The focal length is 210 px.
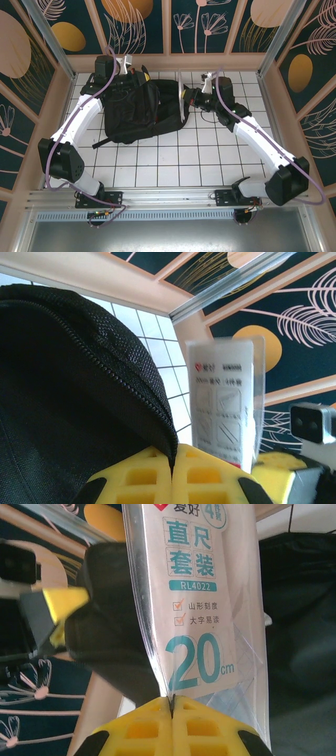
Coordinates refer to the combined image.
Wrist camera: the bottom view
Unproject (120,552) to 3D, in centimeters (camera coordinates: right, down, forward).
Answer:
(-5.4, -9.1, 23.6)

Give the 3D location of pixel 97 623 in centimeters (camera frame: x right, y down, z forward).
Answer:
(-6.6, -0.8, 19.3)

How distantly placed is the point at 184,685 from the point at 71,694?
0.69 metres

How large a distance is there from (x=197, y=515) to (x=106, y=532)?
0.70 m

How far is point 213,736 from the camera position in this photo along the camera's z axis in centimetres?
7.0

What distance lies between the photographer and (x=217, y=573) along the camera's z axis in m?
0.13

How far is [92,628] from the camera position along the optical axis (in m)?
0.19

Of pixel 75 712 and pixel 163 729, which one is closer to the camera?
pixel 163 729

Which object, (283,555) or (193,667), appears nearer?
(193,667)

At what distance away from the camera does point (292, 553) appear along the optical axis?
23.1 cm

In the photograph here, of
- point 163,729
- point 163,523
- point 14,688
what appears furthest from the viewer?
point 14,688

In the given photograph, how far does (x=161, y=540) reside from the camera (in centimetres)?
10.8

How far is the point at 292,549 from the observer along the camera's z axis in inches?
8.88

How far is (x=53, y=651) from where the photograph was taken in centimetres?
22.2

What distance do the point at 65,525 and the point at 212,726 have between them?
31.84 inches

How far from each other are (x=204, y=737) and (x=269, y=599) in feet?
0.88

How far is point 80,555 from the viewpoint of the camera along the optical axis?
2.365ft
